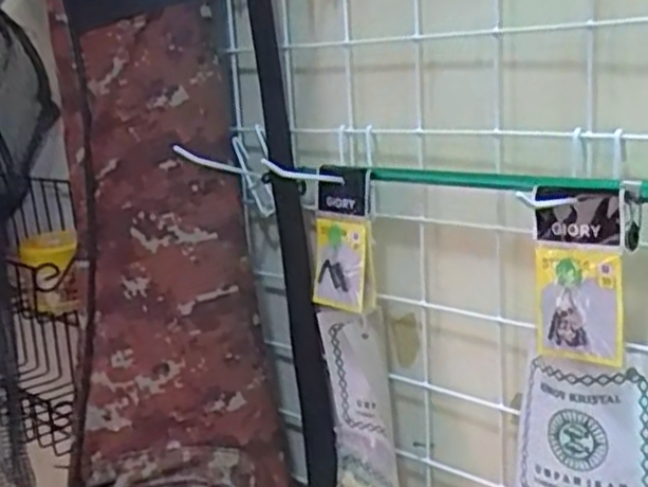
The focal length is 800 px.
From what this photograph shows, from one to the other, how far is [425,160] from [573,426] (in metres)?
0.191

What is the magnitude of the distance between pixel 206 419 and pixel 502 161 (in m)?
0.285

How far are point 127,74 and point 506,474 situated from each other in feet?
1.263

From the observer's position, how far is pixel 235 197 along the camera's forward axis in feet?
1.923

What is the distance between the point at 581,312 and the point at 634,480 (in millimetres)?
105

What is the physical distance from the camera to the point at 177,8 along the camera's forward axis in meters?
0.576

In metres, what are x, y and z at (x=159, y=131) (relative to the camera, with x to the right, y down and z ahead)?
(-0.122, -0.083, 0.593)

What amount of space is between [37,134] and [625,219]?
0.621 meters

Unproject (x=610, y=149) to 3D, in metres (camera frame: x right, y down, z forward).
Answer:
(0.160, -0.052, 0.442)

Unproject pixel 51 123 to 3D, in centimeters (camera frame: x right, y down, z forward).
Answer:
(-27.9, -12.3, 82.3)

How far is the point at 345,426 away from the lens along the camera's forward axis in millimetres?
613

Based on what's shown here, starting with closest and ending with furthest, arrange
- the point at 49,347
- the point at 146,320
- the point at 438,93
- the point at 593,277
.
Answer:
the point at 593,277
the point at 438,93
the point at 146,320
the point at 49,347

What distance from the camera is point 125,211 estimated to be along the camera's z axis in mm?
584

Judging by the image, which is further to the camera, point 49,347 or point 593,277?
point 49,347

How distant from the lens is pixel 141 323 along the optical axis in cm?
59.2

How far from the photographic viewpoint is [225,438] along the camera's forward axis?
0.593m

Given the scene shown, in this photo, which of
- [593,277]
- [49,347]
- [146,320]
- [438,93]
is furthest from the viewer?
[49,347]

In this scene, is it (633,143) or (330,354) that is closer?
(633,143)

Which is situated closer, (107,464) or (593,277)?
(593,277)

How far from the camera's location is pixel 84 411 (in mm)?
637

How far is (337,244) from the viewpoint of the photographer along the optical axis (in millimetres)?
557

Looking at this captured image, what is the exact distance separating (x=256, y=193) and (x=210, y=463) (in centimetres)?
20.5

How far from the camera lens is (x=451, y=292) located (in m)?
0.540
